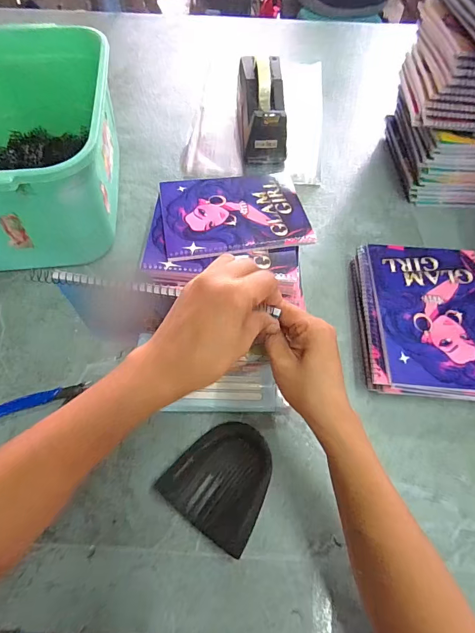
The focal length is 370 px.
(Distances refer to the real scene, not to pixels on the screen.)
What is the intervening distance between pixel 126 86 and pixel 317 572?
2.898 feet

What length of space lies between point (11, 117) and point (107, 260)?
1.058 ft

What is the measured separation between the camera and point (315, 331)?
30.0 cm

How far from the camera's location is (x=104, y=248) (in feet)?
1.74

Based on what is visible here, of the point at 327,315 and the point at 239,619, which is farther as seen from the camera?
the point at 327,315

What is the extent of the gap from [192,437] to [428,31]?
0.64m

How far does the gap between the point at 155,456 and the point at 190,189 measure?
0.36 metres

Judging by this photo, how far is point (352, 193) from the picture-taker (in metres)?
0.63

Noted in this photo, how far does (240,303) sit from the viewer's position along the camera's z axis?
246 millimetres

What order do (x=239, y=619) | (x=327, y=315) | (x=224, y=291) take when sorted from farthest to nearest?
(x=327, y=315), (x=239, y=619), (x=224, y=291)

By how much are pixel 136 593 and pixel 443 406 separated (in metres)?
0.38

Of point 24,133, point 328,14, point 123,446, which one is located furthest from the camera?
point 328,14

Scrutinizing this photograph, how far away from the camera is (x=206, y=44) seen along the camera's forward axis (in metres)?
0.88

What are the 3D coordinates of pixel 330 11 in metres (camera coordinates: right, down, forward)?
(0.420, -1.378, 1.579)

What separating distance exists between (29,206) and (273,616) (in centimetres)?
48.9

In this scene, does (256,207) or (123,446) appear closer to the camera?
(123,446)

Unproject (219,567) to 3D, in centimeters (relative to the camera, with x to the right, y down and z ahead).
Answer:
(-1.9, 23.8, 38.5)

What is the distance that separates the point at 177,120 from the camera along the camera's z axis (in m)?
0.71

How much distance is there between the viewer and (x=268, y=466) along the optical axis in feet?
1.33

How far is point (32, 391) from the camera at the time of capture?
443 millimetres

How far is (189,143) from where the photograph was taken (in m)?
0.68

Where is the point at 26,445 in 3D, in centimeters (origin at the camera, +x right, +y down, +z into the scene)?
(-13.4, 8.1, 24.0)

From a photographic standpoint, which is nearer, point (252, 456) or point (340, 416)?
point (340, 416)
